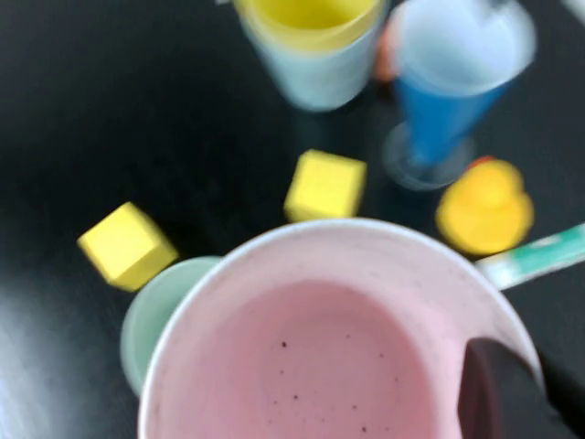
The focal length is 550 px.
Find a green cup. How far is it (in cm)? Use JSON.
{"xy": [151, 310], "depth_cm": 36.7}
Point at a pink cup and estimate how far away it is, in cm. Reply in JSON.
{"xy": [330, 328], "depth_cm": 18.3}
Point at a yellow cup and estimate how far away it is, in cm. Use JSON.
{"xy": [303, 25], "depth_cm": 37.9}
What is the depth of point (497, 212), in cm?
34.2
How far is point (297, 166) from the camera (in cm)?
39.3
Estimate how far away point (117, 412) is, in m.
0.354
